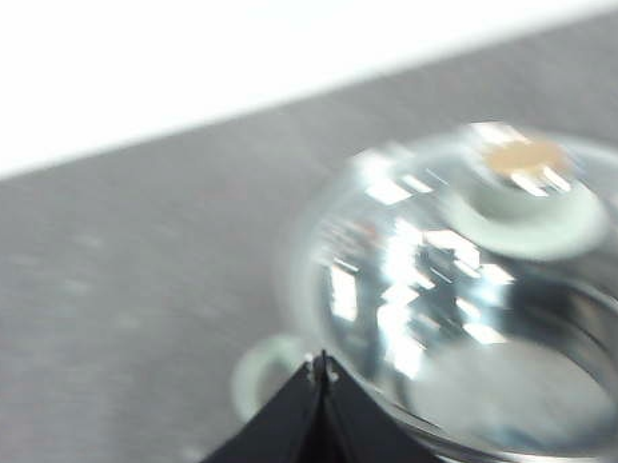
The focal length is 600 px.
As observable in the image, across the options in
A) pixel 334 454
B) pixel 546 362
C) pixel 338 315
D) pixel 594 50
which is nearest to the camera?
pixel 334 454

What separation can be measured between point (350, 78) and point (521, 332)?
51.2 cm

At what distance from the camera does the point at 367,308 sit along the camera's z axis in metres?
0.367

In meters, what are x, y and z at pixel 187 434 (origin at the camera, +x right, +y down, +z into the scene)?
(-0.083, 0.139, 0.411)

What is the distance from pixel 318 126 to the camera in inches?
29.32

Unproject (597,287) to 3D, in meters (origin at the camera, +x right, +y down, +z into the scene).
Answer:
(0.186, 0.036, 0.388)

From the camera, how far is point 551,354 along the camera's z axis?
0.410 meters

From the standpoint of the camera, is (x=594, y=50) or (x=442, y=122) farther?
(x=594, y=50)

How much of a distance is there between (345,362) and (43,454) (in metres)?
0.253

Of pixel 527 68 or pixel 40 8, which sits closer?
pixel 40 8

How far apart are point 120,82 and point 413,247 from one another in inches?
19.79

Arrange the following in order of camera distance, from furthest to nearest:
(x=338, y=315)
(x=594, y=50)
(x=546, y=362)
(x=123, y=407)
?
(x=594, y=50), (x=123, y=407), (x=546, y=362), (x=338, y=315)

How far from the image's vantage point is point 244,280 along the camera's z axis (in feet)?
1.748

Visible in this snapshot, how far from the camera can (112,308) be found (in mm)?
528

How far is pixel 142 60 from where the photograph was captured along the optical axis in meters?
0.745

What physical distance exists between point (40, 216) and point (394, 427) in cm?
64.7

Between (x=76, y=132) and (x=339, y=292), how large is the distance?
533 mm

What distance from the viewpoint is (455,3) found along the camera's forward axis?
0.865m

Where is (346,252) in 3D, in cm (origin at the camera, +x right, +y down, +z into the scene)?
(2.2, 1.3, 35.9)

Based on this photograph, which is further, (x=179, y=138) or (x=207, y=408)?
(x=179, y=138)

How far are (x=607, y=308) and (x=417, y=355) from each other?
126 millimetres

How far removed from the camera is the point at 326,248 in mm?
350

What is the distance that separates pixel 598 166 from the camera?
1.209 feet
